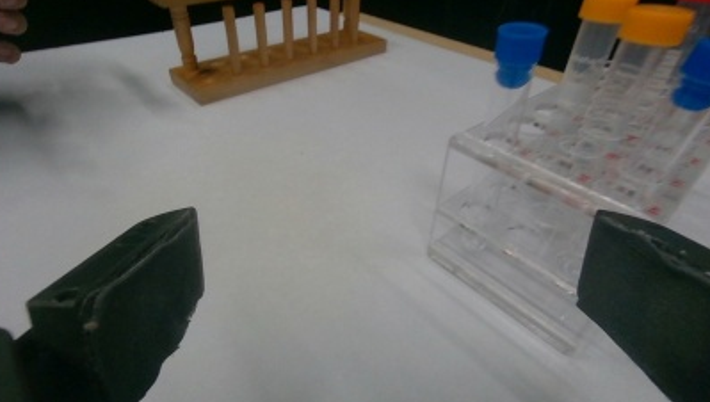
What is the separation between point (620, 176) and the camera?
150mm

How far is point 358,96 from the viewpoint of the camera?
0.370 metres

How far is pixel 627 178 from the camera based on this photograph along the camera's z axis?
0.150 m

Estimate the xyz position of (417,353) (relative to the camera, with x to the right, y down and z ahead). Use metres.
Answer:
(0.026, 0.065, 0.165)

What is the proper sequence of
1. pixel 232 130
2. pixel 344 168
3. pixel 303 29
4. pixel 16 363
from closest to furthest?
1. pixel 16 363
2. pixel 344 168
3. pixel 232 130
4. pixel 303 29

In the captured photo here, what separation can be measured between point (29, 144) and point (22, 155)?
0.62 inches

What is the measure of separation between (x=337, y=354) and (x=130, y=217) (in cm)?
15.1

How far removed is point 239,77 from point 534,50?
29.2 centimetres

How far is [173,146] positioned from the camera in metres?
0.289

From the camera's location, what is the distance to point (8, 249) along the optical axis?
0.668 ft

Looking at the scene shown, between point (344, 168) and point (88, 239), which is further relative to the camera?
point (344, 168)

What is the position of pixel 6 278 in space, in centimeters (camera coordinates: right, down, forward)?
(-17.3, 3.8, 18.8)

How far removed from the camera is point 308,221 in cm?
22.9

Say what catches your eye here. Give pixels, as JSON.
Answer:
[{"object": "clear rack", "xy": [527, 228]}]

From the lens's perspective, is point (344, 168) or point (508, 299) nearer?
point (508, 299)

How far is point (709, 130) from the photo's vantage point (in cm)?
18.0

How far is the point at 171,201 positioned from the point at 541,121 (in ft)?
0.705

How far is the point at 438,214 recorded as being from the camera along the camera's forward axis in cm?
18.9
